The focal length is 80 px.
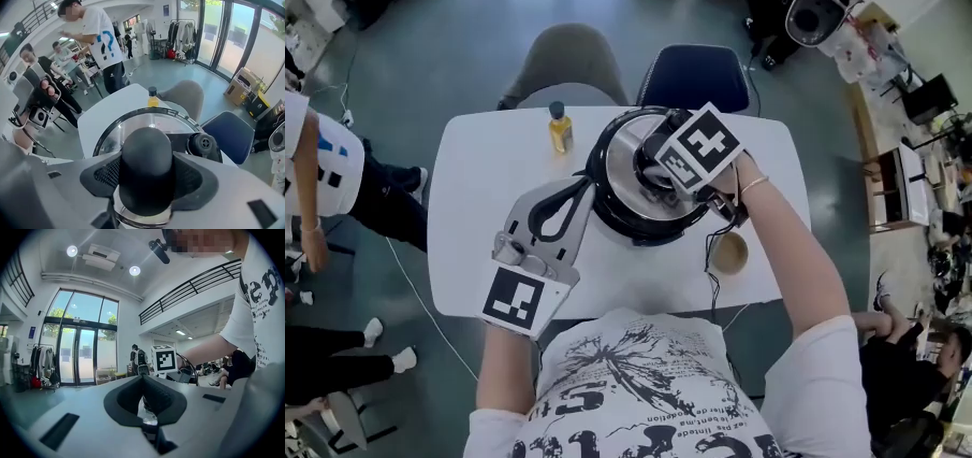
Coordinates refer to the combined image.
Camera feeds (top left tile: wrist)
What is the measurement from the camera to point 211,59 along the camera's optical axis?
1.904 meters

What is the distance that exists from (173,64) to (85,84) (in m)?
3.294

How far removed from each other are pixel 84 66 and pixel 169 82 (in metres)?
2.168

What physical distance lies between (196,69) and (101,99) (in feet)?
10.663

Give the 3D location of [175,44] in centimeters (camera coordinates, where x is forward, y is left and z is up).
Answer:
(252.3, -134.5, 295.6)

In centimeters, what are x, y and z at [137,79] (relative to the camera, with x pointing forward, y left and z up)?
(233.5, 16.0, 107.8)

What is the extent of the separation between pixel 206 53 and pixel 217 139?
330.9 centimetres

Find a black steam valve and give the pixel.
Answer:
[203,144]

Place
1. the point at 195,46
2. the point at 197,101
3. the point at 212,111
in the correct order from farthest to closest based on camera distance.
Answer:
1. the point at 195,46
2. the point at 212,111
3. the point at 197,101

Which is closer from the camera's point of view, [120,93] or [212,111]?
[120,93]

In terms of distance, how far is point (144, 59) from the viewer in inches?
131.88

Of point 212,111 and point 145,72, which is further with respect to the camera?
point 145,72

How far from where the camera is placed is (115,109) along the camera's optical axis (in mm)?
600

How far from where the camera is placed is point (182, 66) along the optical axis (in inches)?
98.24

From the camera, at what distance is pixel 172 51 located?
9.223 ft

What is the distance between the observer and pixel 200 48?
2009 millimetres

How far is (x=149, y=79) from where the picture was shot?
7.386 ft

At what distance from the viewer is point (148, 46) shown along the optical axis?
3318mm
